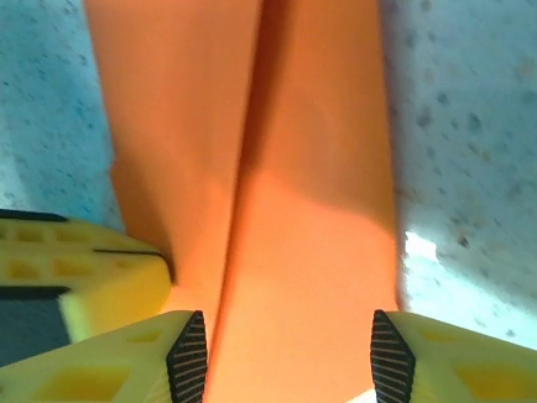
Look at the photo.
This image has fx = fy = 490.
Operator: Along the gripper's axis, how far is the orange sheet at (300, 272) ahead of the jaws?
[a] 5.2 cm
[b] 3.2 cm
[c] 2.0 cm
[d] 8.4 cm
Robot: [b]
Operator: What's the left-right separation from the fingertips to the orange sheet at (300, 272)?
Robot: Right by 0.3 cm.
